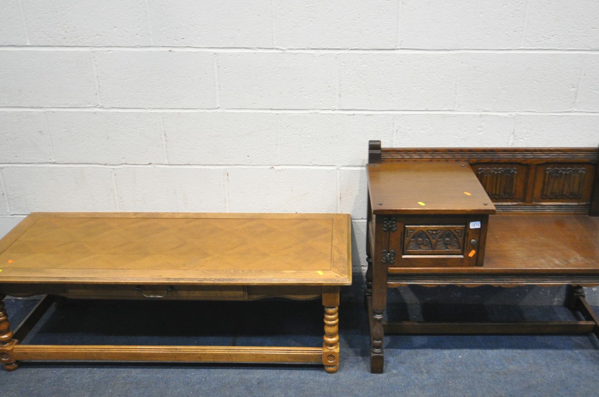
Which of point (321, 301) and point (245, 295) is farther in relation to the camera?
point (321, 301)

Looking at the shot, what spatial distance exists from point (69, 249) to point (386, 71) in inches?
59.7

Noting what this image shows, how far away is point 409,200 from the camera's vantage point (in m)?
2.07

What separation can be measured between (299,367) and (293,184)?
2.66 feet

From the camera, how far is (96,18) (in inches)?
93.6

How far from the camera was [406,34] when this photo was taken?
231 centimetres

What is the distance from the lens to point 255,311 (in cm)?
274

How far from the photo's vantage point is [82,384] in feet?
7.51

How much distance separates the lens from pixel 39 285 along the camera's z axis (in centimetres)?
221

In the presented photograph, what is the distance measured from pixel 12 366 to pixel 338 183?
158 cm

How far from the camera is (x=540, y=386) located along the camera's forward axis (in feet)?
7.18

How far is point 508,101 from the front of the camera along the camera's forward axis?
2.38 m

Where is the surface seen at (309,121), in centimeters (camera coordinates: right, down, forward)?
(5, -33, 247)

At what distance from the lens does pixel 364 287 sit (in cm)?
279

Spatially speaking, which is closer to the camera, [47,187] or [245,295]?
[245,295]

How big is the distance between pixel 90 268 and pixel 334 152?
1121 millimetres

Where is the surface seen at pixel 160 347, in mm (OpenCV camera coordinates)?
(-572, 615, 2326)

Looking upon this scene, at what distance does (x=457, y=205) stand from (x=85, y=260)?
147 cm

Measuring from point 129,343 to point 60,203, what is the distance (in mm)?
741

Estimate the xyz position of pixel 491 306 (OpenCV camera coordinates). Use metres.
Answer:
(0.95, 0.54, 2.74)

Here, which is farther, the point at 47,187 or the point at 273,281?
the point at 47,187
